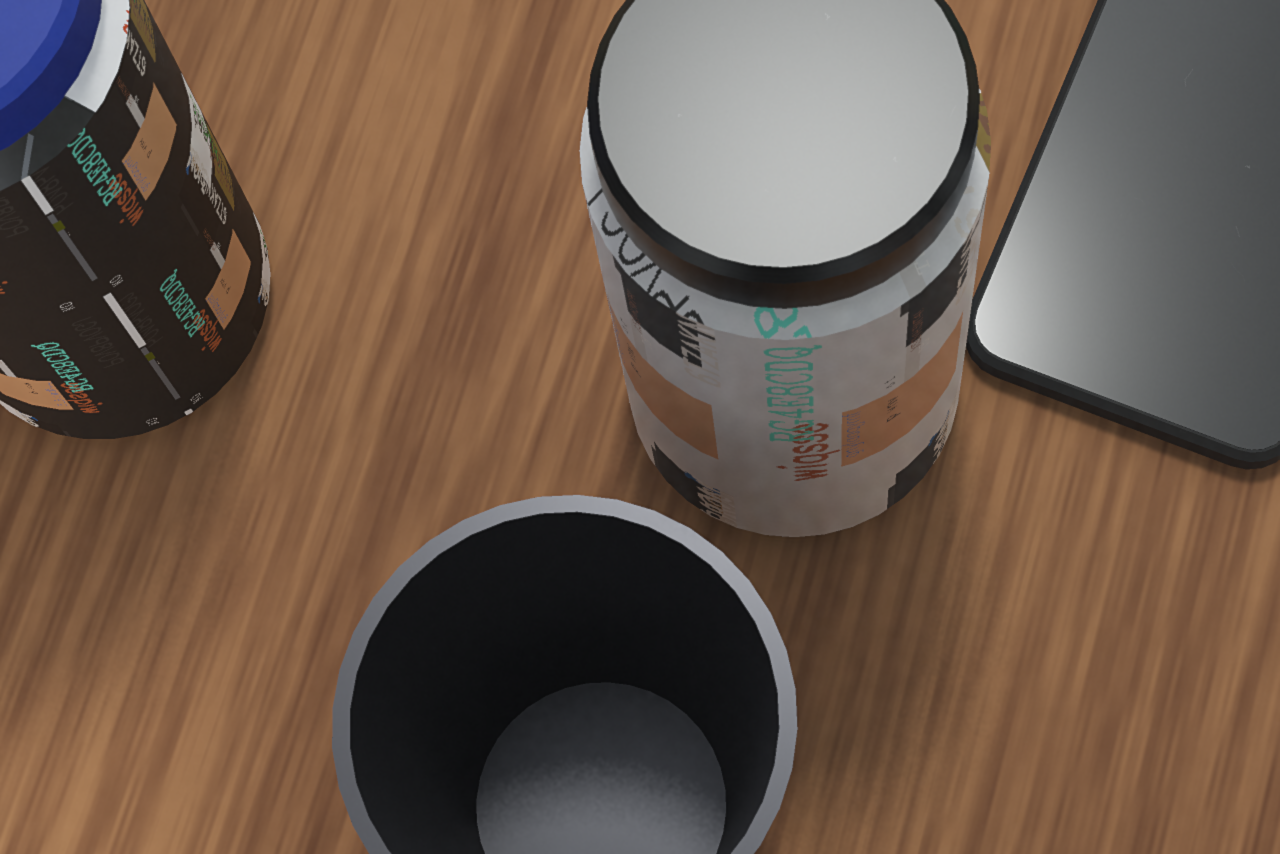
Operator: How far back from the lens is the spot at 669,768?
(1) 12.5 inches
(2) 21.3 inches
Robot: 2
Operator: I wonder if the spot at 219,285 is further away from the camera than the jar at 788,245.
(1) No
(2) Yes
Robot: 2
Operator: Which one is more distant from the lens: the spot at 645,93 or the spot at 1257,717?
(1) the spot at 645,93
(2) the spot at 1257,717
Robot: 2
Operator: Tell me the distance between the jar at 788,245 and the spot at 65,21.
(1) 1.5 inches
(2) 4.8 inches
(3) 2.2 inches
(4) 3.3 inches
Robot: 2
Operator: What distance is there between the spot at 219,285 and the spot at 263,607?
(1) 1.3 inches
(2) 5.7 inches
(3) 2.7 inches
(4) 12.0 inches
Robot: 3
Operator: In the actual world, the spot at 669,768 is how far from the spot at 353,820?
(1) 1.4 inches
(2) 6.3 inches
(3) 2.3 inches
(4) 3.8 inches
Robot: 4
